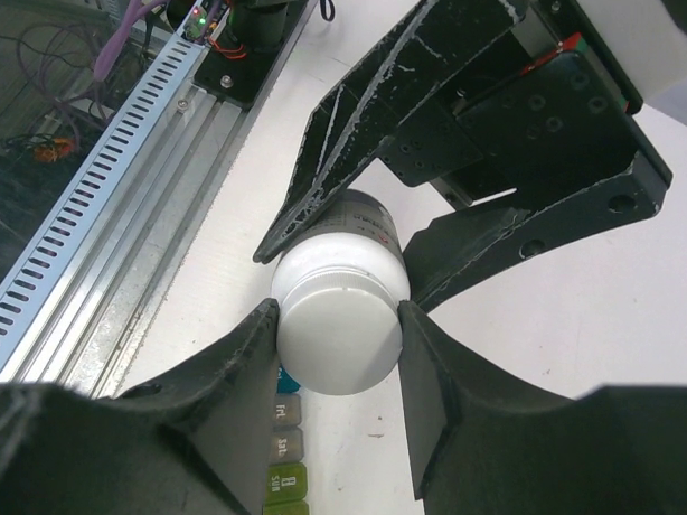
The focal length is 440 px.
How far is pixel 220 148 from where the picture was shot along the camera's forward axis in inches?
18.37

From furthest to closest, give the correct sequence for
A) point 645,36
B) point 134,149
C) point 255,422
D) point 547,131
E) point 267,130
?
point 267,130, point 134,149, point 547,131, point 645,36, point 255,422

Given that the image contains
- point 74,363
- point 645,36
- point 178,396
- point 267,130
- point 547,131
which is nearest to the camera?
point 178,396

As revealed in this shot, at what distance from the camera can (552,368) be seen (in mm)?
488

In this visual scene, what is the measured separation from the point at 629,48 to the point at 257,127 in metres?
0.406

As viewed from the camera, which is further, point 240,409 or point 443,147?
point 443,147

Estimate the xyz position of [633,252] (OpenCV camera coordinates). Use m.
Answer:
(0.391, -0.007, 0.579)

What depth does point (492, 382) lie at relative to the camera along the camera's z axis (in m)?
0.080

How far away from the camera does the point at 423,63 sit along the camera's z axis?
0.431 feet

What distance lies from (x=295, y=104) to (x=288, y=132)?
0.041 m

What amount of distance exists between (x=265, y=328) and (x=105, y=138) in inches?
16.30

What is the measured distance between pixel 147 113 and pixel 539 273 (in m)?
0.482

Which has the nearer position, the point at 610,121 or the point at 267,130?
the point at 610,121

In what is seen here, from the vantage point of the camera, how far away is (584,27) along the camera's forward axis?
0.422ft

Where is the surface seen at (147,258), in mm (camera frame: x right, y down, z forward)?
(-186, 1, 411)

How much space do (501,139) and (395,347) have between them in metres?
0.087

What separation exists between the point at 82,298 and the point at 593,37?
0.413 metres

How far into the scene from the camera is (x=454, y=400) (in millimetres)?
75

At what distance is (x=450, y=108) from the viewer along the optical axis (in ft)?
0.548

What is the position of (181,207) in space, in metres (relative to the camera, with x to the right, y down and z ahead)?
(-0.162, -0.050, 0.435)

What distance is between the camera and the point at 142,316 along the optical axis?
15.50 inches

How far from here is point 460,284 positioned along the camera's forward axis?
170 millimetres
